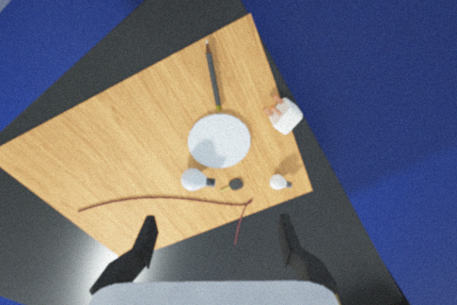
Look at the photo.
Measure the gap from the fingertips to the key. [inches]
Estimated at 12.1 inches.
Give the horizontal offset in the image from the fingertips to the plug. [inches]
3.3 inches right, roughly.
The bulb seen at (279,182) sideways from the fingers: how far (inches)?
Roughly 3.8 inches right for the bulb seen at (279,182).
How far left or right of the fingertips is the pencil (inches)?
Looks like 0.5 inches left.
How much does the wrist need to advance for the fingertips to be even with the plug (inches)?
8.5 inches ahead.
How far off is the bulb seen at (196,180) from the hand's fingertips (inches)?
Estimated at 10.2 inches.
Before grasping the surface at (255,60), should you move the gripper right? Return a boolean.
true
